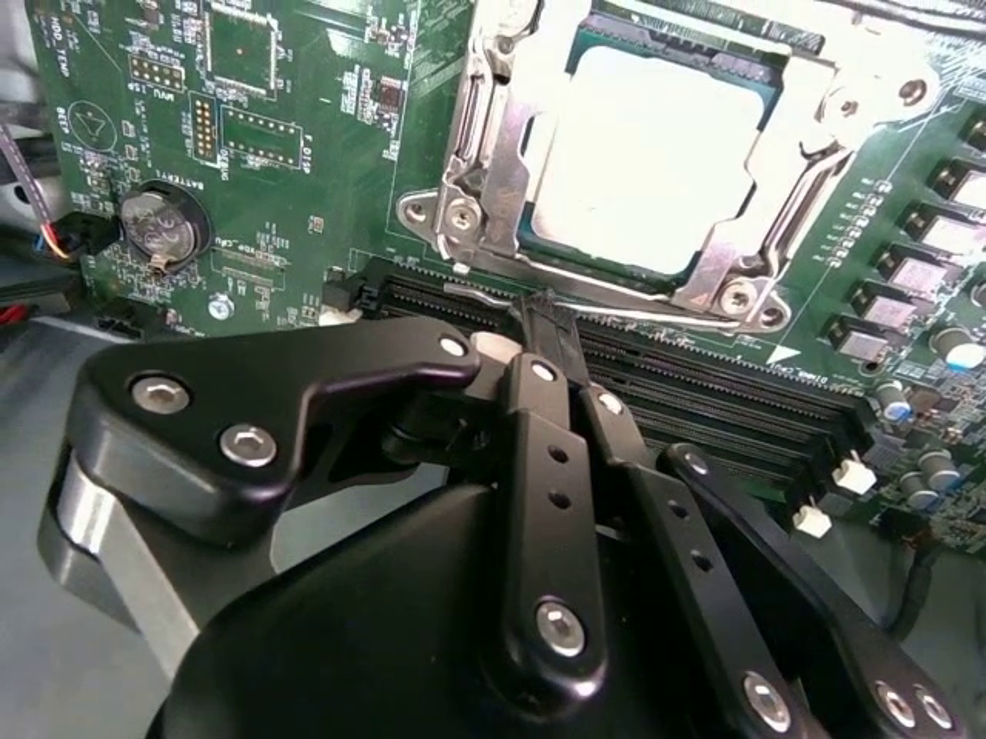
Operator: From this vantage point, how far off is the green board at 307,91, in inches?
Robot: It's 5.5 inches away.
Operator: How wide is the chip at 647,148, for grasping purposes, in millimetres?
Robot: I'd put it at 44 millimetres.
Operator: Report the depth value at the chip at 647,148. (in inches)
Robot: It's roughly 5.0 inches from the lens.
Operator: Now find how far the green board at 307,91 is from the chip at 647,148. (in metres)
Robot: Straight line: 0.078 metres.
